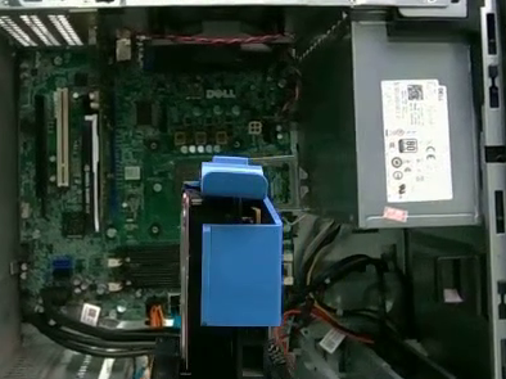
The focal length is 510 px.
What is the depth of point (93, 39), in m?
0.391
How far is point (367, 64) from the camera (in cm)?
32.4
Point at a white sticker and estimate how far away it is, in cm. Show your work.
Location: (415, 105)
Edge pixels: (414, 80), (420, 201)
Size in pixels = √((420 − 414)² + (201 − 80)²) = 121 px
True size ≈ 7.7 cm
Distance from the camera = focal length × true size ÷ size in pixels = 510 × 7.7 ÷ 121 = 32.5 cm
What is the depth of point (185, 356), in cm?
13.3
